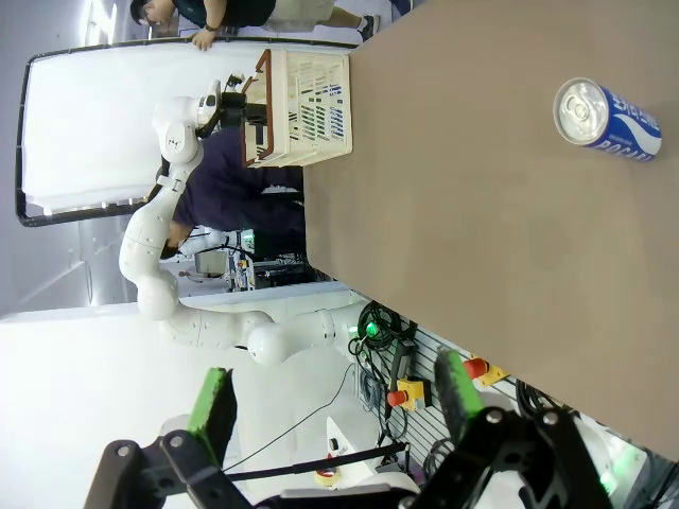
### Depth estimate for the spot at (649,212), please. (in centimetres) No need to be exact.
Roughly 29 cm

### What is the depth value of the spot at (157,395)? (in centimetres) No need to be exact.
Roughly 186 cm

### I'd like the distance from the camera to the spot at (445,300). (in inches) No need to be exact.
Roughly 25 in

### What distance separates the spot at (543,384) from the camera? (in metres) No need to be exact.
Roughly 0.44 m

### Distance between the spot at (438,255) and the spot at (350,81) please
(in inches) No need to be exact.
Roughly 20 in

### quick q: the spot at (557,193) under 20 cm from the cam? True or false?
False

